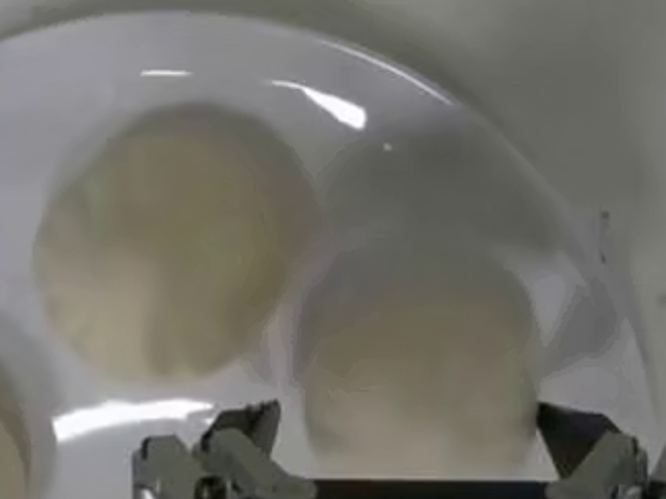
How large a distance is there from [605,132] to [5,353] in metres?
0.231

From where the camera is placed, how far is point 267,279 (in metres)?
0.235

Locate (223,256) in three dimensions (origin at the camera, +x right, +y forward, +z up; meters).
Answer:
(-0.035, 0.228, -0.002)

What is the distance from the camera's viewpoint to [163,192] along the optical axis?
0.750 ft

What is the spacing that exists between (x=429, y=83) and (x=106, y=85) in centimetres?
10.8

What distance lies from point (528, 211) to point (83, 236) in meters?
0.149

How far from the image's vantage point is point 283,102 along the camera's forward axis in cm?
23.6

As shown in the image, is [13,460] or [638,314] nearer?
[13,460]

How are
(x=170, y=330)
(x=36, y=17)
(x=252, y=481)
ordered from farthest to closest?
(x=36, y=17) → (x=170, y=330) → (x=252, y=481)

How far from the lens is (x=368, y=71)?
232mm

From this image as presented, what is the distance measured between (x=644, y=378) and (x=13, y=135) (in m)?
0.233

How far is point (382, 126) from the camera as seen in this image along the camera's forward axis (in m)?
0.236

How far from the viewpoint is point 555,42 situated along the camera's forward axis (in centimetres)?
25.6

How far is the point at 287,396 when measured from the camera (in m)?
0.247

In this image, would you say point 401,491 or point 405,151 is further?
point 405,151

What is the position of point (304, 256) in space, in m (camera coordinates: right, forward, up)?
(-0.010, 0.244, -0.003)

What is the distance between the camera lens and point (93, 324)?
228 millimetres

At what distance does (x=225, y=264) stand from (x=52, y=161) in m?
0.069

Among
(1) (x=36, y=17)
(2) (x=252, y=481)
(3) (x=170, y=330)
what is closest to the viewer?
(2) (x=252, y=481)

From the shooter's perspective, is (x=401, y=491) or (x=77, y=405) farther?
(x=77, y=405)

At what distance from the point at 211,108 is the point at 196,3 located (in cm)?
4.6

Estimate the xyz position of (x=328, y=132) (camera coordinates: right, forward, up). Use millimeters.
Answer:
(-1, 238, 40)

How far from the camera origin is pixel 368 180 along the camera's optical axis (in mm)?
241
